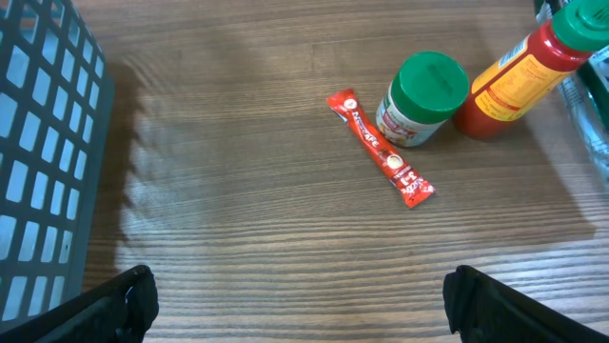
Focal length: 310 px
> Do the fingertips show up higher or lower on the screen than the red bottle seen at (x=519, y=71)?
In the image, the fingertips appear lower than the red bottle seen at (x=519, y=71).
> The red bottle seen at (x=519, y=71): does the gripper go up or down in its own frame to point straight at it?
You'd move up.
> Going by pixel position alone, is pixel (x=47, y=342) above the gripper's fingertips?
No.
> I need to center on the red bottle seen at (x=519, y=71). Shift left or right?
Right, that's it.
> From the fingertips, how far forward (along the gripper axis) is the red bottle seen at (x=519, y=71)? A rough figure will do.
Close to 21cm.
